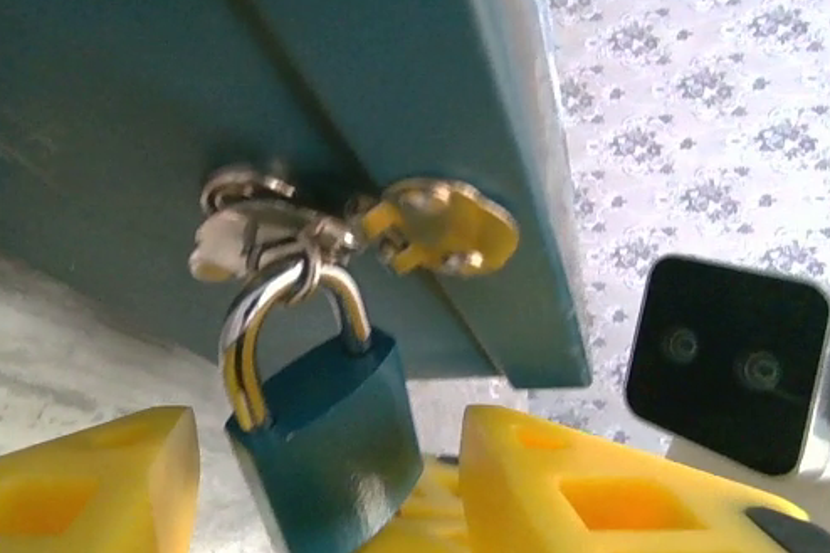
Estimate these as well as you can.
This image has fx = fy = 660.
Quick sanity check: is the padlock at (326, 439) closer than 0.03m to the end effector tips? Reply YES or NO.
YES.
